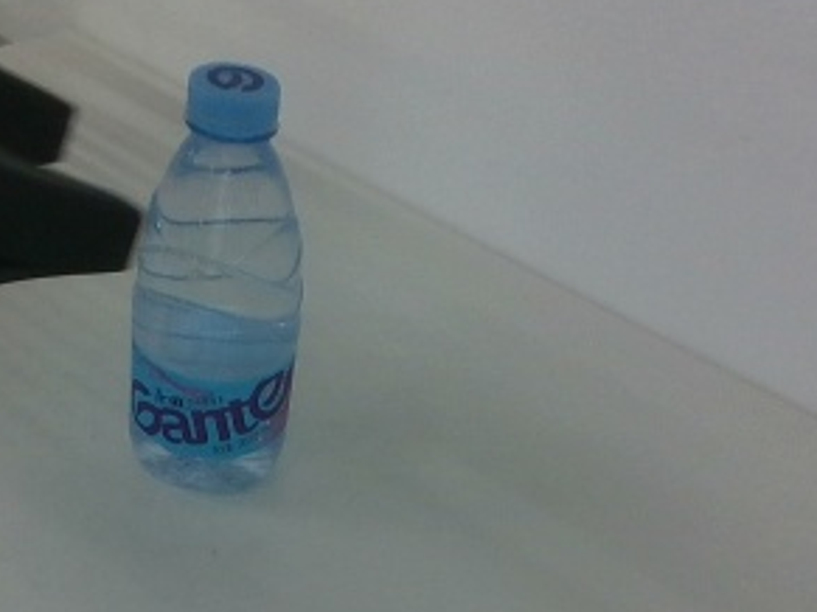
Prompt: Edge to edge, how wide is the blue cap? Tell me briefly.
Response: Around 3.0 centimeters across.

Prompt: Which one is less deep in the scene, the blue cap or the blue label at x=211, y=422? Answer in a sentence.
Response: The blue cap is nearer.

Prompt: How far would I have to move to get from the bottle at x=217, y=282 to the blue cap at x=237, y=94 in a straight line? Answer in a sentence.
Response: I'd say 7.0 centimeters.

